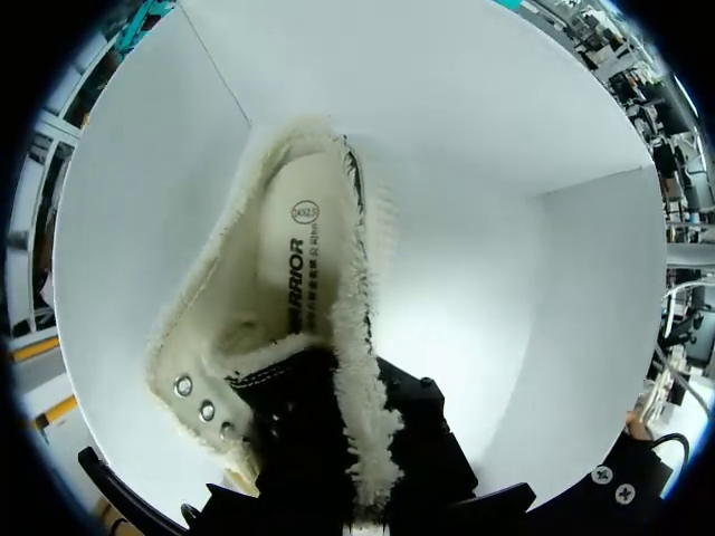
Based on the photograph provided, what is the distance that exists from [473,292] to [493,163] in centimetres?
11.2

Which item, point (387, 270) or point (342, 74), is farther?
point (387, 270)

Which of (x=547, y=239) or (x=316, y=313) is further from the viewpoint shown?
(x=547, y=239)

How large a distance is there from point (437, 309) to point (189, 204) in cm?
19.9

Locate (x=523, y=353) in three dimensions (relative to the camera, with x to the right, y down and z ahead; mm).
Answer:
(167, 83, 198)

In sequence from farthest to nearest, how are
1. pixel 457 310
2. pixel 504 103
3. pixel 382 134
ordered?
pixel 457 310 > pixel 382 134 > pixel 504 103

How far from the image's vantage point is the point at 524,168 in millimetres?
154

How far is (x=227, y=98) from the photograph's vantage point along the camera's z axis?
0.106 metres

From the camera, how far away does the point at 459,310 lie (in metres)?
0.182

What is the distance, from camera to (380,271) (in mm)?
169

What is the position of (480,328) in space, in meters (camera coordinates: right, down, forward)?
(0.102, 0.048, 0.186)

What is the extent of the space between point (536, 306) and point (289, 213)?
243 mm

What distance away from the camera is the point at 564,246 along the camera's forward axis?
0.161 m

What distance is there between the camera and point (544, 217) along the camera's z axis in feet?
0.644

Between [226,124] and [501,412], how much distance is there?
374 mm

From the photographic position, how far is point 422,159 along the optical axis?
6.70 inches

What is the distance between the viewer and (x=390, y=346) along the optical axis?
0.572 feet

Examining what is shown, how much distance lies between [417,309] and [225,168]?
0.182 meters

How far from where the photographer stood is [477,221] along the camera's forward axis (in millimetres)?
180

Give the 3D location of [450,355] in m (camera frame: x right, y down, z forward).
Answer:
(0.073, 0.069, 0.183)

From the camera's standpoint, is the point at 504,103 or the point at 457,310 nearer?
the point at 504,103

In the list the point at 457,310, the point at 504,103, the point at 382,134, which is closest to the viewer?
the point at 504,103

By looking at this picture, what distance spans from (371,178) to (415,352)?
0.138 meters
